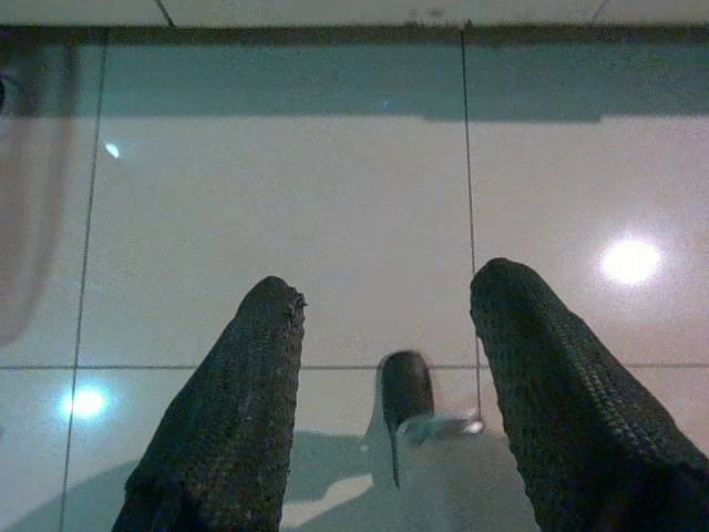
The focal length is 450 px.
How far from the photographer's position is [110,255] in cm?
64.8

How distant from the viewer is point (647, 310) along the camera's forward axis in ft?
2.08

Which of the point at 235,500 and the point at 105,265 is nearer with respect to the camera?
the point at 235,500

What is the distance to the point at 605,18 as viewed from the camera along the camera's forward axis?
65.8cm

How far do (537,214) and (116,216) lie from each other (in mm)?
612

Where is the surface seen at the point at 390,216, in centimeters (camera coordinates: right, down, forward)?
(4.6, -7.0, 64.9)

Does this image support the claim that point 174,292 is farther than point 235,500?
Yes

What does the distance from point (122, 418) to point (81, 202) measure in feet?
1.04

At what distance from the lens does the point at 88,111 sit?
67.8 centimetres

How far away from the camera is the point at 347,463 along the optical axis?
0.60 meters

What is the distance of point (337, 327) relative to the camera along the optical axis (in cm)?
62.8

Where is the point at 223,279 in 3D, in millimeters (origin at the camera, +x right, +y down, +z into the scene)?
(-192, 21, 641)

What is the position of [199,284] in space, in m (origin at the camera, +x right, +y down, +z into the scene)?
(-0.225, 0.027, 0.642)

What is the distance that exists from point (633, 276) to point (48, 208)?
85.1cm

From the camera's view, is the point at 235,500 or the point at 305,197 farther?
the point at 305,197

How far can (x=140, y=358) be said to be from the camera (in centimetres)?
62.5

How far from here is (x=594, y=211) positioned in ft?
2.15

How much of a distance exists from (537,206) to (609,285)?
0.492ft

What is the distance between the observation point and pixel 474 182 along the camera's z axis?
2.155 ft

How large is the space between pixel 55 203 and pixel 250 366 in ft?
2.41

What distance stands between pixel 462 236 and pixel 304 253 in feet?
0.74
